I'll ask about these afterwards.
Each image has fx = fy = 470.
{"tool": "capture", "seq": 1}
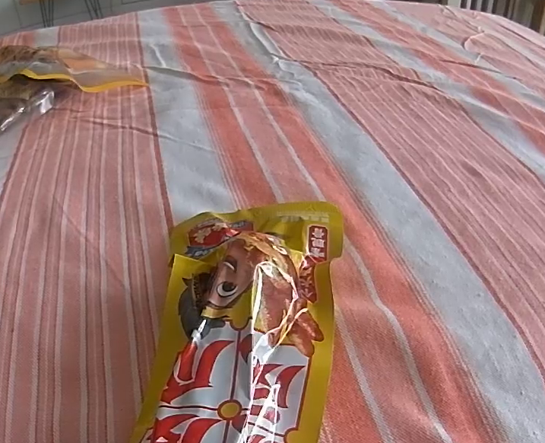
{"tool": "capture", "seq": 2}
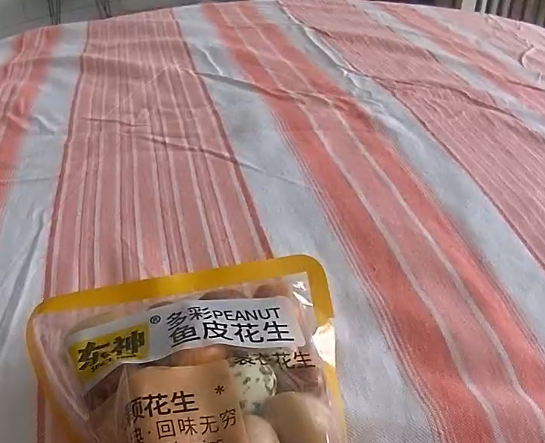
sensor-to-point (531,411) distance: 5 inches
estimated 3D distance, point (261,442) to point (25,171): 8 inches
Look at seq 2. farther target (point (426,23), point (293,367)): point (426,23)
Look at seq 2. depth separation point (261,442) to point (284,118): 6 inches
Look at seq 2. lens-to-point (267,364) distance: 4 inches
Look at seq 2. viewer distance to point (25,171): 9 inches
